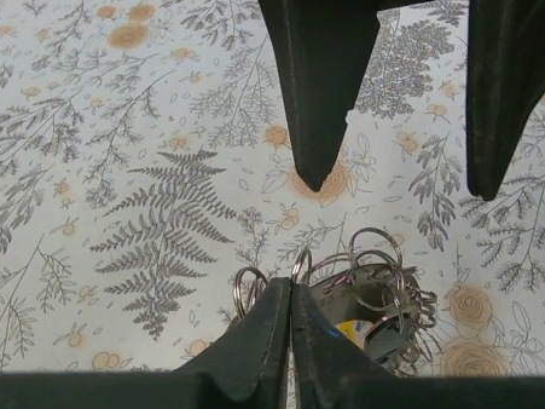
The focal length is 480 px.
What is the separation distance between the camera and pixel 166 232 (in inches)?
13.45

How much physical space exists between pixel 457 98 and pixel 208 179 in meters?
0.218

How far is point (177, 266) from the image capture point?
12.77 inches

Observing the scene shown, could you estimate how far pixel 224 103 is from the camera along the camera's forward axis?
1.372ft

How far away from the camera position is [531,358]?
26.4 cm

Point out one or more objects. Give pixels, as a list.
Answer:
- keyring [371,292]

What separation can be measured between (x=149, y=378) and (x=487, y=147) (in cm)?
10.0

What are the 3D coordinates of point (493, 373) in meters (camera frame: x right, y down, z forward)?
(0.128, 0.097, 0.262)

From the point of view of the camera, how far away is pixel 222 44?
1.534 ft

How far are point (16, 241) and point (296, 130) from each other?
289 mm

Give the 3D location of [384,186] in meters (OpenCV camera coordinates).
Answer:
(0.083, -0.013, 0.349)

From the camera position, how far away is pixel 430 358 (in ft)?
0.886

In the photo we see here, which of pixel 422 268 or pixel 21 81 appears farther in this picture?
pixel 21 81

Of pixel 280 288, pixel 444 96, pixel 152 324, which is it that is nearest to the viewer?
pixel 280 288

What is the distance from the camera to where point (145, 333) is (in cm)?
29.7

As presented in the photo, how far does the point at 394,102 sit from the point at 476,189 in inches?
11.93

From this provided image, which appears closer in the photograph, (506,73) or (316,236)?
(506,73)

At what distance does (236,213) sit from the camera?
0.347 meters
